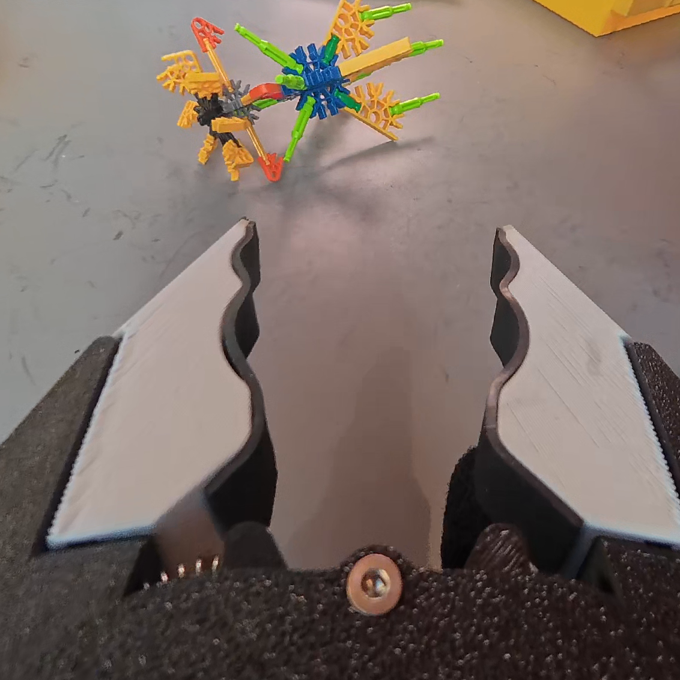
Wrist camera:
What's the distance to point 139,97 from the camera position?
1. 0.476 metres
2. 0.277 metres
2

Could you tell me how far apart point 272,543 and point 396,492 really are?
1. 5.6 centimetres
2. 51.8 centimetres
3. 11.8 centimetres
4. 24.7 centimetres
3

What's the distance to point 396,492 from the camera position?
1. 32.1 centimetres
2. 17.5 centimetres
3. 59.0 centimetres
2

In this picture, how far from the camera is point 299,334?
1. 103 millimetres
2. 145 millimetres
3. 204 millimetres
3

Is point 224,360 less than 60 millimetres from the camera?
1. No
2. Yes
1

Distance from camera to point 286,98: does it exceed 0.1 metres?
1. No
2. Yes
2

